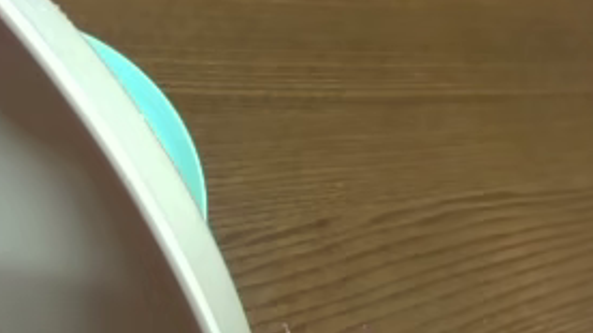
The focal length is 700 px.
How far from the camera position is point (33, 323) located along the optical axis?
108mm

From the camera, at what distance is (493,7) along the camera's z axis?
2.105 feet

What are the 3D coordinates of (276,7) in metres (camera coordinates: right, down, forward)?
(-0.015, -0.113, 0.511)

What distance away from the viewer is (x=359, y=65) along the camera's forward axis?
518 mm

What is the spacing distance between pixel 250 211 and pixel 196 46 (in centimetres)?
12.1

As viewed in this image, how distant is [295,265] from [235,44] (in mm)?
161

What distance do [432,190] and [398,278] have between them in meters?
0.081

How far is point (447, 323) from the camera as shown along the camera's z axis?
43.4cm

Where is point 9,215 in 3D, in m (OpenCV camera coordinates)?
(-0.043, 0.007, 0.103)

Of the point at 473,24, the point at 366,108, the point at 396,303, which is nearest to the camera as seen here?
the point at 396,303

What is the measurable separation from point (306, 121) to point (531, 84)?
24.3cm

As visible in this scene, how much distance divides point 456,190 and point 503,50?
176mm

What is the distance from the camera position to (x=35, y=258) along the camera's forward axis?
0.104 metres

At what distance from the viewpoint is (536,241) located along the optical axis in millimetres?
511

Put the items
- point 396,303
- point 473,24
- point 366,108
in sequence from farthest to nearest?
point 473,24, point 366,108, point 396,303

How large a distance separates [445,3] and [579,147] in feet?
0.542

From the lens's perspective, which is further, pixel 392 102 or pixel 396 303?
pixel 392 102

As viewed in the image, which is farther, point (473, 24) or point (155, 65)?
point (473, 24)

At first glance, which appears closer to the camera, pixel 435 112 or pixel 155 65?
pixel 155 65

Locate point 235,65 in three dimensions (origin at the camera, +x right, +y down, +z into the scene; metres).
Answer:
(-0.041, -0.065, 0.463)

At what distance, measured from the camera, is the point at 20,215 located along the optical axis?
102 millimetres

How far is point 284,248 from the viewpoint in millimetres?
407

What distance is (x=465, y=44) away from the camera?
23.31 inches
